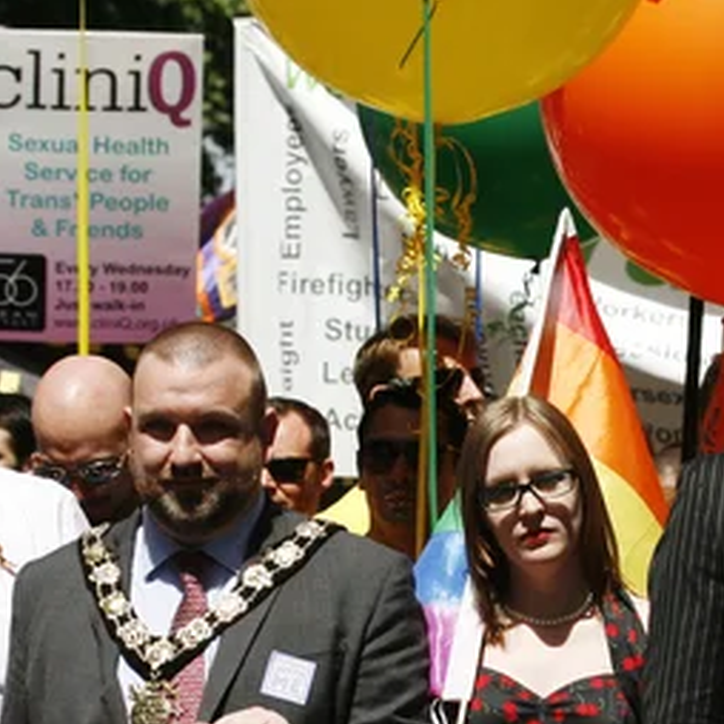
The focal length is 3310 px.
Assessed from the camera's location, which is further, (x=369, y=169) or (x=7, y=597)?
(x=369, y=169)

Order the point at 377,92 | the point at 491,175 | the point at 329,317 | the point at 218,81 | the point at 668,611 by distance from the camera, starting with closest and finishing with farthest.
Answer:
the point at 668,611 → the point at 377,92 → the point at 491,175 → the point at 329,317 → the point at 218,81

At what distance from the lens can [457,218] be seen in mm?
8325

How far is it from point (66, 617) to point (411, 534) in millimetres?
2059

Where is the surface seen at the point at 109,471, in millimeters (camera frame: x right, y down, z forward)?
(-555, 242, 7320)

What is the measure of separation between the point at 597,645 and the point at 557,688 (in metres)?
0.11

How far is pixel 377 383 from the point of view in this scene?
734cm

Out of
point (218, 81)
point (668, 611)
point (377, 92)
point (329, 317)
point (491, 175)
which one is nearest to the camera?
point (668, 611)

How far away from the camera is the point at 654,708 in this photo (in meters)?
4.99

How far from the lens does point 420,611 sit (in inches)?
203

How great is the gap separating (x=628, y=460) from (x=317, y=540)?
2165 mm

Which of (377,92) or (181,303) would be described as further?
(181,303)

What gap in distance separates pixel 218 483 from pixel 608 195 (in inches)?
109

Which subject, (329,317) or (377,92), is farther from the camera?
(329,317)

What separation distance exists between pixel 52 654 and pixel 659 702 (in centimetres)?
94

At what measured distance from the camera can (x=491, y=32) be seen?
7121 millimetres

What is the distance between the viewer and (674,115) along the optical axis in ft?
24.4

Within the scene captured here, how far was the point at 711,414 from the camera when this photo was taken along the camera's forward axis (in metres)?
7.61

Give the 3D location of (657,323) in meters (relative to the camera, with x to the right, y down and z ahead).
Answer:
(0.99, -0.13, 11.09)

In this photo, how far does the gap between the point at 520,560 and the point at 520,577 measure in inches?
1.8

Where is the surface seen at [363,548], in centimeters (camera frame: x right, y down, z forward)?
(0, 29, 512)

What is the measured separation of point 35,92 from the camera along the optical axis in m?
11.9

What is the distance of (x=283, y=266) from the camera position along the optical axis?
11103 mm
